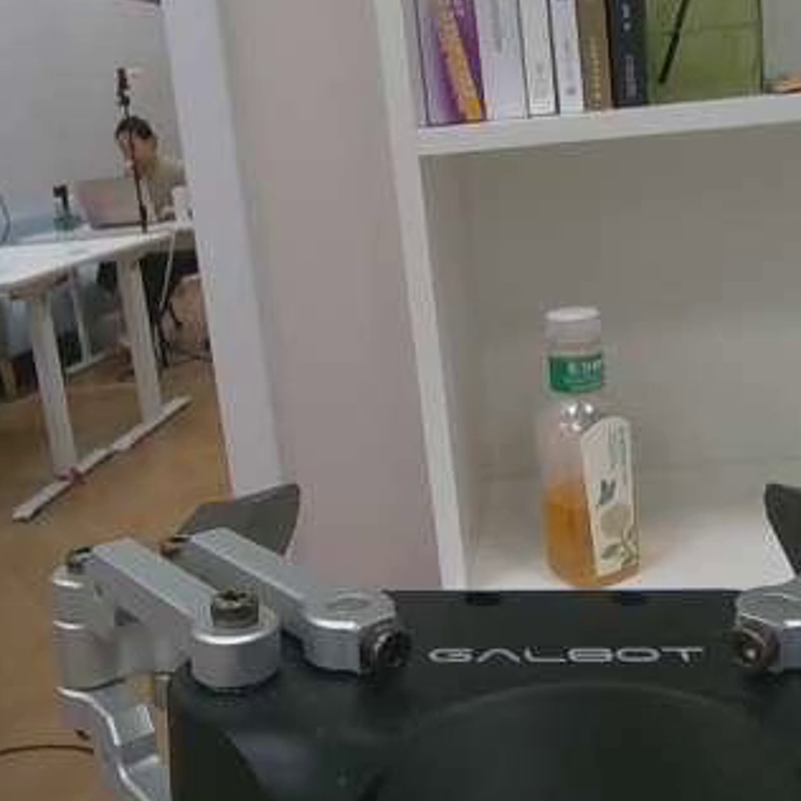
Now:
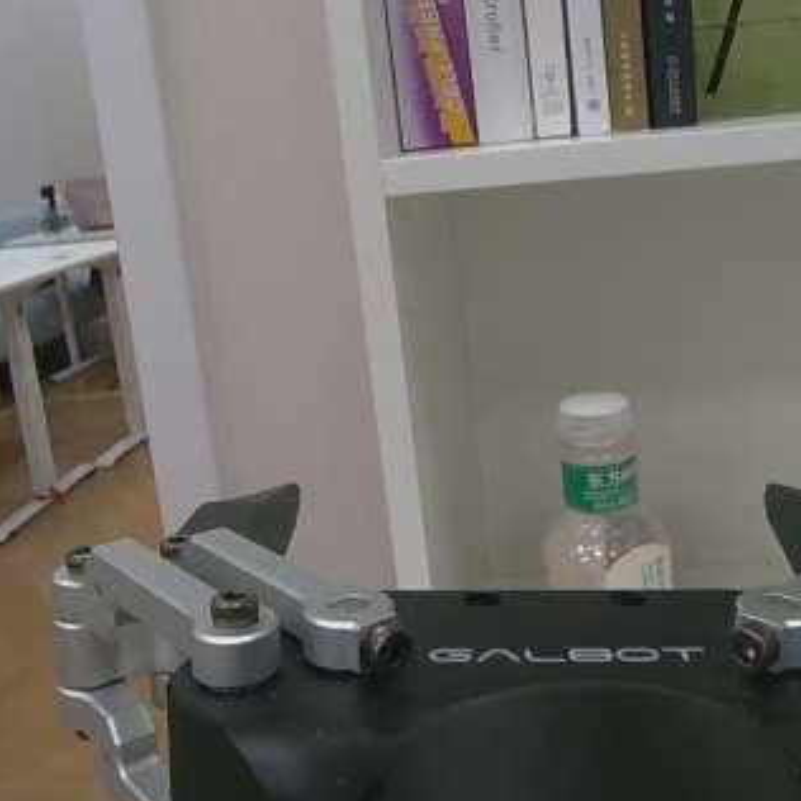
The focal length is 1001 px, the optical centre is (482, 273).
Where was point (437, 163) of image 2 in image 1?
[457, 132]
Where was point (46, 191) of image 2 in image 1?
[60, 191]
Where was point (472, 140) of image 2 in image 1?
[482, 117]
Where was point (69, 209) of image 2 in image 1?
[82, 207]
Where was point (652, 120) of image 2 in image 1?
[615, 102]
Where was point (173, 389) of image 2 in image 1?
[236, 325]
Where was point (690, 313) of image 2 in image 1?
[652, 260]
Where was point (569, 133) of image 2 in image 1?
[553, 111]
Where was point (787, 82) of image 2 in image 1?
[718, 75]
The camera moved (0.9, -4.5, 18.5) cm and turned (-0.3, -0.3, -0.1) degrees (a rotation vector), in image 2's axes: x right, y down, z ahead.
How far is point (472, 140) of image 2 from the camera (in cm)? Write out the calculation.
In image 1: (482, 117)
Lens distortion: small
Corrected for the turn = (482, 117) rotated by (0.3, 0.3, 0.1) degrees = (488, 112)
Disparity in y = 112 - 140 = -28 px
Pixels from centre = 112 - 273 = -161 px
Depth = (focal length * move down - pixels from centre * move ahead) / disparity = (1001 * (-4.5) - (-161) * 18.5) / (-28) = (-4504.5 - (-2978.5)) / (-28) = -1526 / (-28) = 54.5 cm
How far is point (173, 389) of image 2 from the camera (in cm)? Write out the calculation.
In image 1: (236, 325)
Lens distortion: small
Corrected for the turn = (236, 325) rotated by (0.3, 0.3, 0.1) degrees = (242, 319)
Disparity in y = 319 - 389 = -70 px
Pixels from centre = 319 - 273 = 46 px
Depth = (focal length * move down - pixels from centre * move ahead) / disparity = (1001 * (-4.5) - 46 * 18.5) / (-70) = (-4504.5 - 851) / (-70) = -5355.5 / (-70) = 76.5 cm
